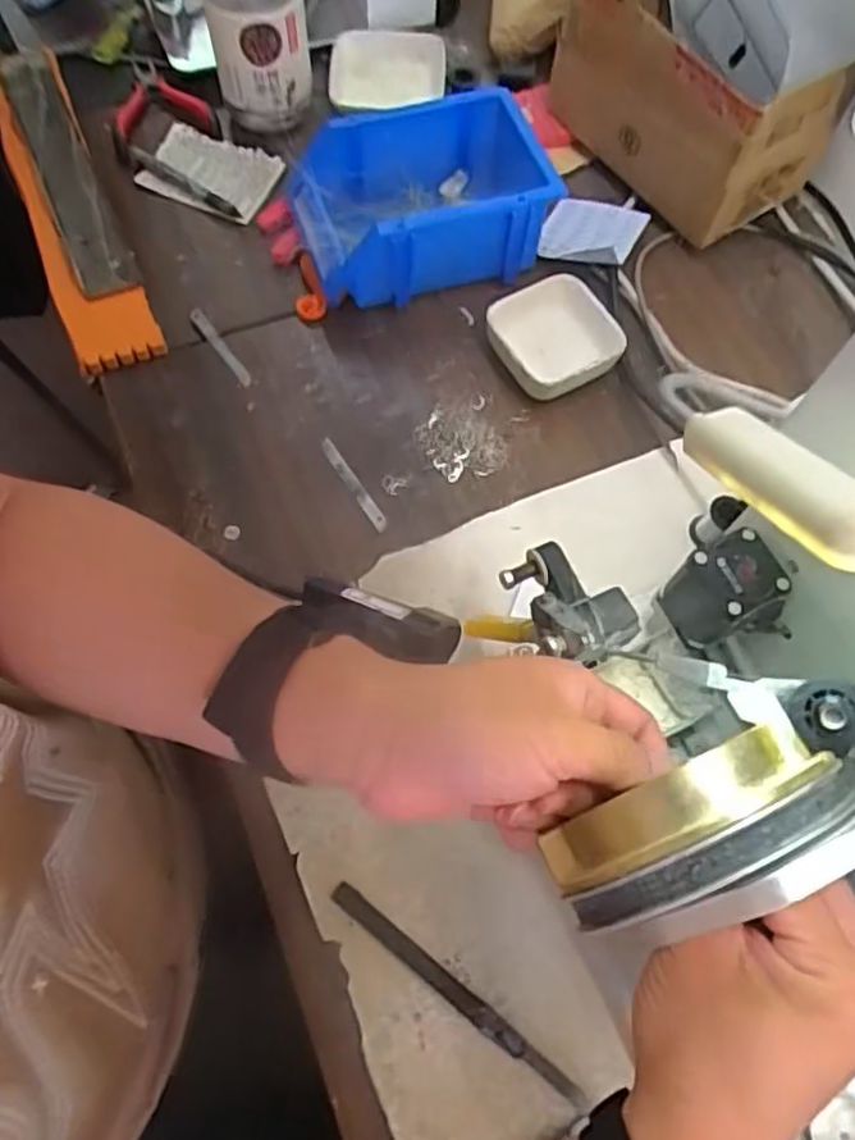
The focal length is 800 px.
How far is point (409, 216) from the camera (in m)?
0.56
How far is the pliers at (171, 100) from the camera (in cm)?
65.1
